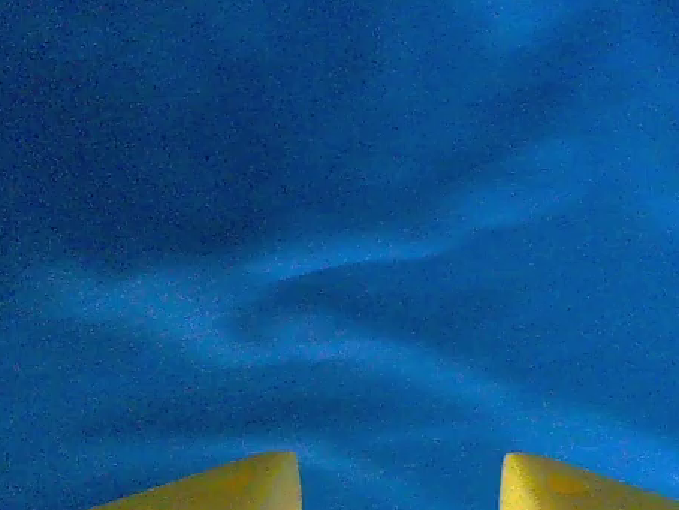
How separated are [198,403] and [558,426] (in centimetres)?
11.4

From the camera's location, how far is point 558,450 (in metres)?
0.185

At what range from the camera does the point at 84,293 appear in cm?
12.9

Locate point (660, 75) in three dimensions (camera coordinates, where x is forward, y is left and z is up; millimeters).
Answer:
(159, -92, 52)

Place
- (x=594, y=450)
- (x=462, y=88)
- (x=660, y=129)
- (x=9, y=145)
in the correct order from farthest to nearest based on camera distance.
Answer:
(x=594, y=450) → (x=660, y=129) → (x=462, y=88) → (x=9, y=145)

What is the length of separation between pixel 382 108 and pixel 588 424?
0.127m

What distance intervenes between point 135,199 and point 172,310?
0.026 metres

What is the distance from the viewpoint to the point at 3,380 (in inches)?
5.13

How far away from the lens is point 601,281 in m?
0.172

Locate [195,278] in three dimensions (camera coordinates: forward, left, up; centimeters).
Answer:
(13.5, 3.2, -0.5)

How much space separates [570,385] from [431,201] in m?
0.082

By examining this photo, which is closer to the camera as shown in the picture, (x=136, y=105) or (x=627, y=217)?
(x=136, y=105)

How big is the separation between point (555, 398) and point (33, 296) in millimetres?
147

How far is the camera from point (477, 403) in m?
0.169

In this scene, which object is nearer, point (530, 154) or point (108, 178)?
point (108, 178)

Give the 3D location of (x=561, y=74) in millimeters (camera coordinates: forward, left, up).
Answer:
(150, -59, 48)

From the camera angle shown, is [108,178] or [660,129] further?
[660,129]

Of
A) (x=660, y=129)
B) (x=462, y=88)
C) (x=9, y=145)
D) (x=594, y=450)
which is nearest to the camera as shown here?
(x=9, y=145)

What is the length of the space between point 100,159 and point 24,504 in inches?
3.24

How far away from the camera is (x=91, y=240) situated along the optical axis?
128mm

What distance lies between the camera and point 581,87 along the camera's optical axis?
0.501 ft

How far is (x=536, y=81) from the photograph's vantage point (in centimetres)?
14.8

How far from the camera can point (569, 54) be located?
0.149m
